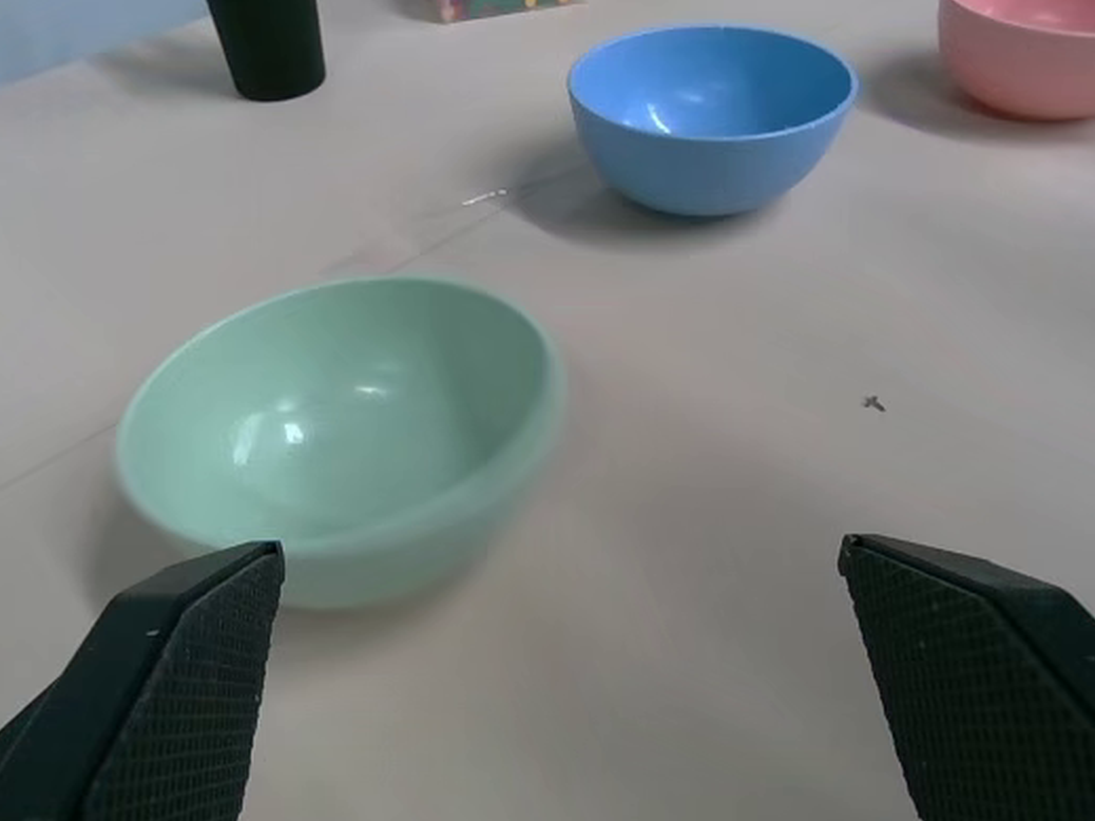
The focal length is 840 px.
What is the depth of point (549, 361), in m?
0.25
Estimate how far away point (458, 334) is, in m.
0.28
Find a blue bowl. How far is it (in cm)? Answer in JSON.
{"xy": [705, 121], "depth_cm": 42.8}
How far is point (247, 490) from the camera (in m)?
0.28
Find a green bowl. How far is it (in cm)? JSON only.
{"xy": [357, 423], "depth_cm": 30.7}
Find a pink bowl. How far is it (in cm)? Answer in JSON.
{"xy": [1032, 49], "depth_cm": 39.2}
